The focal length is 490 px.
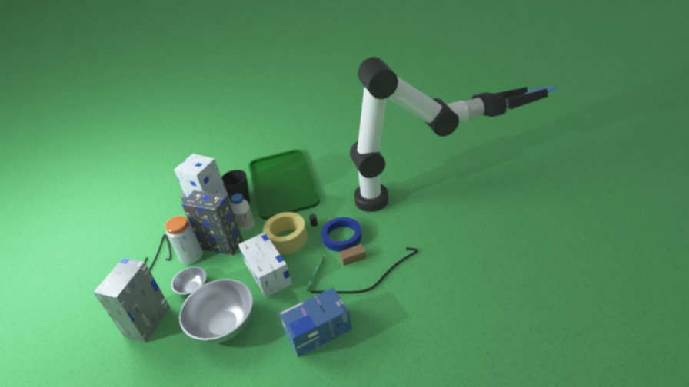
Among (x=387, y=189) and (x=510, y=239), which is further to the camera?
(x=387, y=189)

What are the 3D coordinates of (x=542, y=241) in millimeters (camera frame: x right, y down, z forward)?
(482, 117, 1189)

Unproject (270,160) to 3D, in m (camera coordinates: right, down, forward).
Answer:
(-0.241, -0.106, 1.583)

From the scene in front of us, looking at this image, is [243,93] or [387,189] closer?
[387,189]

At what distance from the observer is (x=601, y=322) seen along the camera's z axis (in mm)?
1002

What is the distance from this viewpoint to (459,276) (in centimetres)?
113.5

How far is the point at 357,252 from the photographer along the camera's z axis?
1.199 meters

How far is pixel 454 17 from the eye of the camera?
2.335 meters

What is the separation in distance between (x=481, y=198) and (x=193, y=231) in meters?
0.768

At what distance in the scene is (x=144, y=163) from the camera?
166.1cm

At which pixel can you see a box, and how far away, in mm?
(316,321), 1004 mm

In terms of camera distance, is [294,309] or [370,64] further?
[370,64]

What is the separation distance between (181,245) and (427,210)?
2.121 ft

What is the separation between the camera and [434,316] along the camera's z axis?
1060 millimetres

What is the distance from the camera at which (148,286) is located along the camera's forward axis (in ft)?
3.549

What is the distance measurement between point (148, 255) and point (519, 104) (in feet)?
3.462

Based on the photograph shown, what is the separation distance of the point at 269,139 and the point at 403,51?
2.575 feet

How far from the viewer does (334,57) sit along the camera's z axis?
2.139 m

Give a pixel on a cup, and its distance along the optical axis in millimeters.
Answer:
(238, 188), 1364 millimeters
